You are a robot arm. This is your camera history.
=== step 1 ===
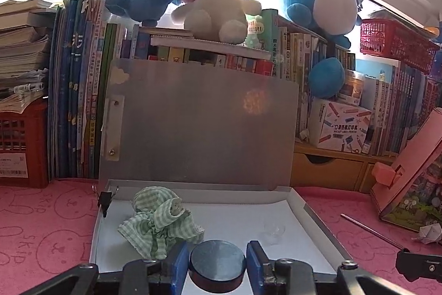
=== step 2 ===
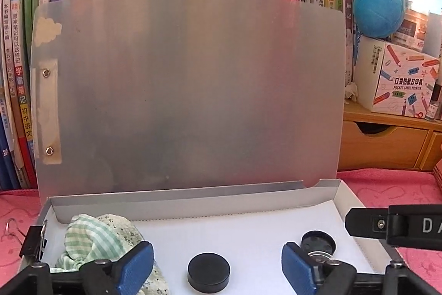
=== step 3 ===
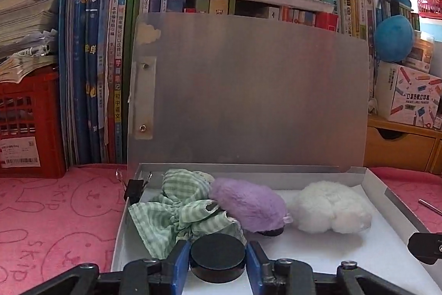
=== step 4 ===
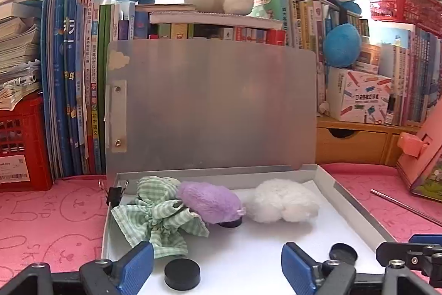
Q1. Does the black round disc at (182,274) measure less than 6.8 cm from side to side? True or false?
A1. True

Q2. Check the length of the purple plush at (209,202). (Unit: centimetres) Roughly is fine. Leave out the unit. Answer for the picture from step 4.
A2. 7

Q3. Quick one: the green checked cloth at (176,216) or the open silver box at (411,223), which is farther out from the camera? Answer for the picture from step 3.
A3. open silver box

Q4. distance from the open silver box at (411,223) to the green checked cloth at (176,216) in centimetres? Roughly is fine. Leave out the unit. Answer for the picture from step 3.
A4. 25

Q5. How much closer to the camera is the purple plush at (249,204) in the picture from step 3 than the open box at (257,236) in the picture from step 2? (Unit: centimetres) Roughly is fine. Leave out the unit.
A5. 4

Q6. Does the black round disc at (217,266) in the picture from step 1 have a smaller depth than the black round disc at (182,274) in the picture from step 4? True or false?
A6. True

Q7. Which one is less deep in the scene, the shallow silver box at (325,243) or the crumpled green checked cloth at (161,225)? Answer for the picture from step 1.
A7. crumpled green checked cloth

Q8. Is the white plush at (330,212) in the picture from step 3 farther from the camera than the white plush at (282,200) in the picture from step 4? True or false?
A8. False

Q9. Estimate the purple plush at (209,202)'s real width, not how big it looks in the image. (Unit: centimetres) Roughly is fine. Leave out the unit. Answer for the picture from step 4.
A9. 4

